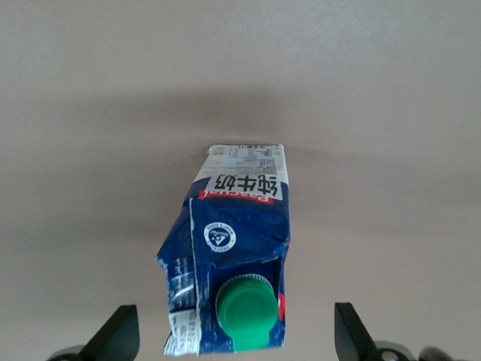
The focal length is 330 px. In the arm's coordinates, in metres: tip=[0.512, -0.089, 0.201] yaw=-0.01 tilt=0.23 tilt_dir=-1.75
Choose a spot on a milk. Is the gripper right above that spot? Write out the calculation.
Milk: pixel (237, 239)
Where the gripper would land: (236, 308)
Gap right in the picture ≈ 0.000 m
Gap up in the picture ≈ 0.026 m
Picture right, in the arm's axes = (cos(yaw), sin(yaw)) = (cos(-0.01), sin(-0.01)) = (1.000, -0.010)
Picture up, in the arm's axes = (-sin(yaw), cos(yaw)) = (0.010, 1.000)
Move = gap right · picture right + gap up · picture up = 0.000 · (1.000, -0.010) + 0.026 · (0.010, 1.000) = (0.000, 0.026) m
Target = tip + move = (0.512, -0.089) + (0.000, 0.026) = (0.512, -0.063) m
Length of the move = √(0.000² + 0.026²) = 0.026 m
Lined up (within 0.02 m)? 0.026 ≥ 0.02, so no
